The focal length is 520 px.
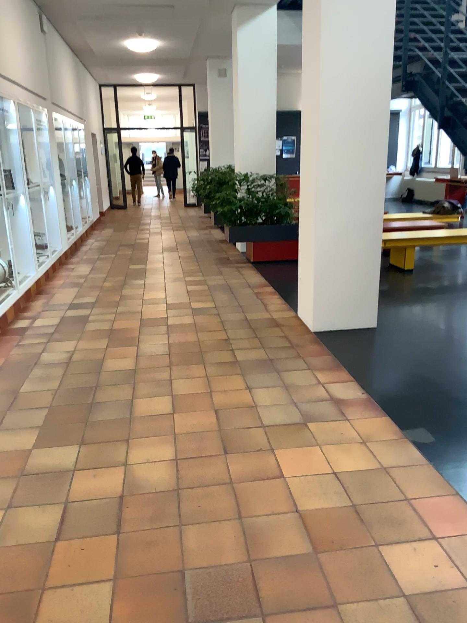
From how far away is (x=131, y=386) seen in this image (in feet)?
11.4

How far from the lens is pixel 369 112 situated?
4.06m

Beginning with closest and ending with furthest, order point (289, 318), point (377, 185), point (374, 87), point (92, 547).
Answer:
point (92, 547) → point (374, 87) → point (377, 185) → point (289, 318)

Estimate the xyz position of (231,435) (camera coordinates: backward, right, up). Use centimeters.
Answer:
(-285, -1, -72)

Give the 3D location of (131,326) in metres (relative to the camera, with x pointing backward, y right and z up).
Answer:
(-4.69, -0.92, -0.19)

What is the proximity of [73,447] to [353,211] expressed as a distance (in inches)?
112

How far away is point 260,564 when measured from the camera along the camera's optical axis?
1935 mm

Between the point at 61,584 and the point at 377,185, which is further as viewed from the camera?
the point at 377,185

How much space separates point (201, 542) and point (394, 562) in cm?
74

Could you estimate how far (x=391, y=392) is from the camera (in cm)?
335

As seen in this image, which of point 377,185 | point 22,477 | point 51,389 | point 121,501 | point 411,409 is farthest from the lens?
point 377,185

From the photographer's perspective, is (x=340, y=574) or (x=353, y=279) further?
(x=353, y=279)

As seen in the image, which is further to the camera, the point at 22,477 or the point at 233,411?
the point at 233,411

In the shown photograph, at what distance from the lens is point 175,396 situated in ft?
10.9

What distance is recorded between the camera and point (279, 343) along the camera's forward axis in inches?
167

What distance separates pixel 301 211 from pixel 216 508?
269cm

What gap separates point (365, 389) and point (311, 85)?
7.69ft

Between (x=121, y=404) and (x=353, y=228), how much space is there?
7.76 feet

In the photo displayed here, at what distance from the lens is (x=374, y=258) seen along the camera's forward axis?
4.44 m

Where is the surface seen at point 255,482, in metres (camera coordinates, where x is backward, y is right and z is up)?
(-2.44, 0.11, -0.84)

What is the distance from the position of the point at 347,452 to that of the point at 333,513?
1.65 feet

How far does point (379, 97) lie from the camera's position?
13.3ft

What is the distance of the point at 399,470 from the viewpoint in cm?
251
